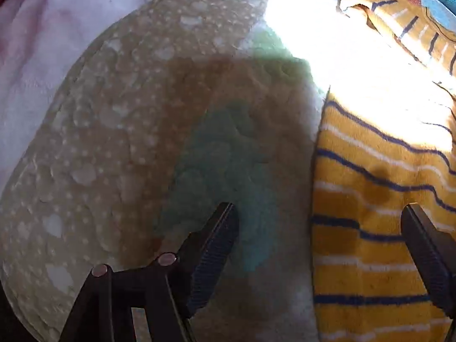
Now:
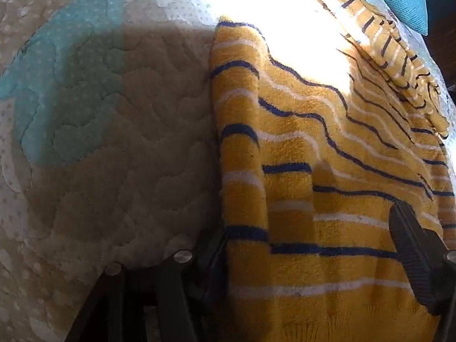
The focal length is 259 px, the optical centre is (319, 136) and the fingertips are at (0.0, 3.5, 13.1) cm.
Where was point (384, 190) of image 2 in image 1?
out of view
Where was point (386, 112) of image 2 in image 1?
out of view
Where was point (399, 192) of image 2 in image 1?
out of view
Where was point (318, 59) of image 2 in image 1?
[421, 120]
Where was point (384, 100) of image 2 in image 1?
out of view
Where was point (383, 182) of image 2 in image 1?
out of view
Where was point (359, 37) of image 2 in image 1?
[449, 81]
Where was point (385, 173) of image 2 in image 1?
out of view
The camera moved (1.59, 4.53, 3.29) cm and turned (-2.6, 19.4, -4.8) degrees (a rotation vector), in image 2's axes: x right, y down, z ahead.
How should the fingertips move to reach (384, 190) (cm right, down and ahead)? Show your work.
Match in image 1: out of view, so can't triangulate
Depth by eye ≈ 19.1 cm
Right of the camera ≈ 5.0 cm
Down from the camera ≈ 4.2 cm
From the fingertips = (right, down, depth) - fingertips = (5.0, 4.2, 19.1) - (0.0, 3.5, 13.1) = (5.0, 0.7, 6.0) cm
Between the fingers? no
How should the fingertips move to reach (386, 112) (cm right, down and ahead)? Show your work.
Match in image 1: out of view, so can't triangulate
Depth by eye ≈ 26.8 cm
Right of the camera ≈ 7.1 cm
Down from the camera ≈ -2.5 cm
From the fingertips = (right, down, depth) - fingertips = (7.1, -2.5, 26.8) - (0.0, 3.5, 13.1) = (7.1, -6.0, 13.7) cm
Between the fingers? no
